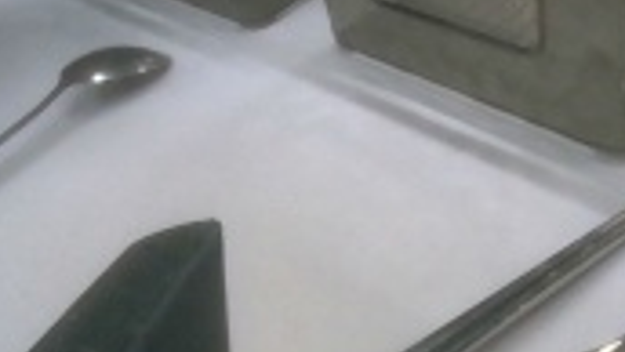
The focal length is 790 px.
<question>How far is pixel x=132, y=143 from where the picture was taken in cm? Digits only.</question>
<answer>32.7</answer>
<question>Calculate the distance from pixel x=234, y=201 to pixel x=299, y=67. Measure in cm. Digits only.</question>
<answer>8.3</answer>
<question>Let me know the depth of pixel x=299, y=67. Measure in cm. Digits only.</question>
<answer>34.3</answer>
